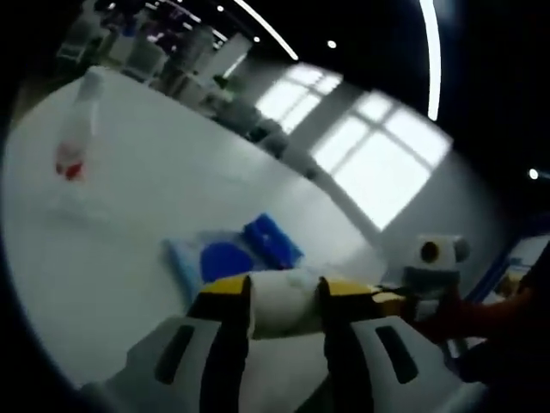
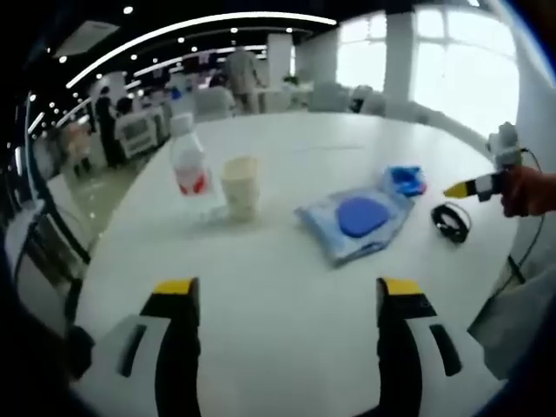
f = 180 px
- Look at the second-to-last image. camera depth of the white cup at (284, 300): 9.7cm
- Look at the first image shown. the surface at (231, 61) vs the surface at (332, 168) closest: The surface at (332, 168)
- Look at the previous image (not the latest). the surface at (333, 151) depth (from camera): 270.6cm
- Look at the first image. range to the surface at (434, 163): 177.8cm
